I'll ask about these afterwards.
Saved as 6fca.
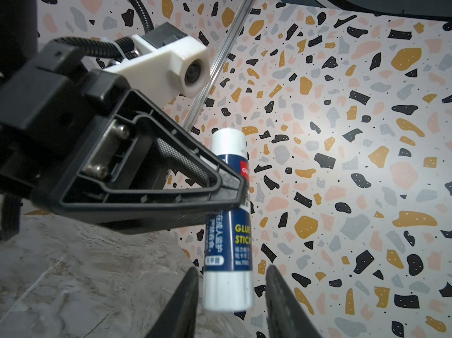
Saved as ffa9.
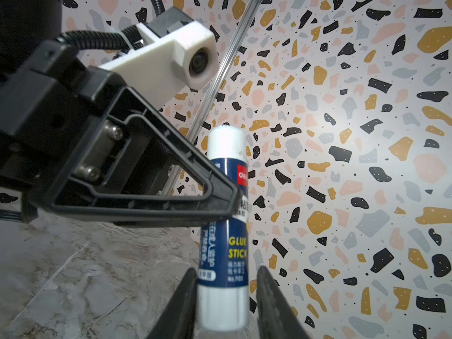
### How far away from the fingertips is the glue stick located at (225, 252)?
Around 16 mm

